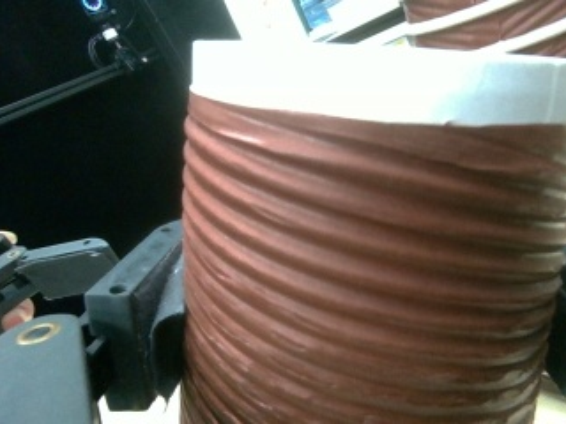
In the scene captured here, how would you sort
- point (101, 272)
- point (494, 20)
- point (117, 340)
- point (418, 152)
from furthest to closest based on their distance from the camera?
point (101, 272), point (494, 20), point (117, 340), point (418, 152)

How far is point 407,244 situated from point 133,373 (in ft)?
0.171

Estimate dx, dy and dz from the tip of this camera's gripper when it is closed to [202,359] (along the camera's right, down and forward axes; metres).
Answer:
(-0.032, 0.019, -0.045)

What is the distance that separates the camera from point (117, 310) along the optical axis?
2.61 inches

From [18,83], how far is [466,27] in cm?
139.7

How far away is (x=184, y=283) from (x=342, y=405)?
0.035 metres

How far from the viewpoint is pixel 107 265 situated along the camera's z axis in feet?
0.576

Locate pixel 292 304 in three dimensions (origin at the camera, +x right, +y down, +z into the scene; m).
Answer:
(0.001, 0.013, 0.054)

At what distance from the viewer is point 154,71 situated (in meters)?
1.454

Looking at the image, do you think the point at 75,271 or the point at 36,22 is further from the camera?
the point at 36,22

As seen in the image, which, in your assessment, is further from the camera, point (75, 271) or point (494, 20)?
point (75, 271)

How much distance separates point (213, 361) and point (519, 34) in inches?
5.19

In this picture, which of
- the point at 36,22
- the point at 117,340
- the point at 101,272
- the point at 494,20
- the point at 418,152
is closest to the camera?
the point at 418,152

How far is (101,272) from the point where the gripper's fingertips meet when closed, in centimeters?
12.1

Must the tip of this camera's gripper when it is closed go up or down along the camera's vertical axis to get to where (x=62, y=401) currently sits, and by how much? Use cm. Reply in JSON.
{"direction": "down", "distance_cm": 1.7}

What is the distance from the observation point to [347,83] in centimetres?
4.6

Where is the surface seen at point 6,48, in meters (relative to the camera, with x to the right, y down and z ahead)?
(-0.797, -0.474, 1.174)

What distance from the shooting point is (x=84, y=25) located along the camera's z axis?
1300 millimetres

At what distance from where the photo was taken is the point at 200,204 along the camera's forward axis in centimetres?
6.2

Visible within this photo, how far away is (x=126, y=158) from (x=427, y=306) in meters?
1.472

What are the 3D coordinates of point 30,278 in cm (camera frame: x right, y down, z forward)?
(-11.3, 3.0, 18.2)

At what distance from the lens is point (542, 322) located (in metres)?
0.063

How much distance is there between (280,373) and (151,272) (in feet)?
0.106

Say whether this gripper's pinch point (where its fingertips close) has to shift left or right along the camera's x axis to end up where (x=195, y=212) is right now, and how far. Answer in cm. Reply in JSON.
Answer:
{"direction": "left", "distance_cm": 3.2}

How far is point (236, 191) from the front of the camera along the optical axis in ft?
0.182

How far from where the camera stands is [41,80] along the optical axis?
123.2 centimetres
